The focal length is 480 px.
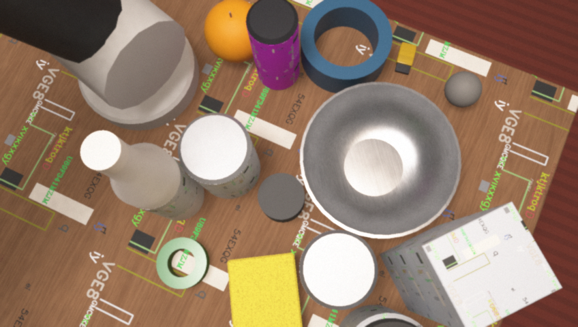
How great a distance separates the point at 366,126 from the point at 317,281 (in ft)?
0.713

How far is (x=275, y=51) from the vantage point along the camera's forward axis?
1.623 feet

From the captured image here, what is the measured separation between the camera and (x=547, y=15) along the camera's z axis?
1.463 meters

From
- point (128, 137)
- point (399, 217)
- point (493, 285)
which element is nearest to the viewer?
point (493, 285)

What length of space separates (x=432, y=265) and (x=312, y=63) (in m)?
0.294

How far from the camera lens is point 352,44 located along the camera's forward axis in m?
0.617

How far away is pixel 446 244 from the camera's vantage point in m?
0.355

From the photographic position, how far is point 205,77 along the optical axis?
0.614 m

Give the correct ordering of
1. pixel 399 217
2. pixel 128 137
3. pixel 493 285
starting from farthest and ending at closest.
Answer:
1. pixel 128 137
2. pixel 399 217
3. pixel 493 285

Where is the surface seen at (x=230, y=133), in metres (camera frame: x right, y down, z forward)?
(-0.059, -0.030, 0.482)

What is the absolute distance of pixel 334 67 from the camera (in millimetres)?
560

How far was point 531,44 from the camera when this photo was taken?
1.444 m

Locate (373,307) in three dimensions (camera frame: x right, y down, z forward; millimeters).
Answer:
(88, 152, 508)

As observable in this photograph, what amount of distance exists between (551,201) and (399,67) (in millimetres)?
977

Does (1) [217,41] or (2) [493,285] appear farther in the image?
(1) [217,41]

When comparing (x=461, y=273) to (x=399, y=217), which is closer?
(x=461, y=273)

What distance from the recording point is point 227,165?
18.72 inches

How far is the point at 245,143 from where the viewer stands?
1.574ft

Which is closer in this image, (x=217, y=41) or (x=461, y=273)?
(x=461, y=273)

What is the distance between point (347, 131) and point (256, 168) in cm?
12.3

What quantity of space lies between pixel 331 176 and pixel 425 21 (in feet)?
3.499

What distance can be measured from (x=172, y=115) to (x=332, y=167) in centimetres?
20.4

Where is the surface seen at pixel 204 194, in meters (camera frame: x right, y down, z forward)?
(-0.102, 0.037, 0.581)
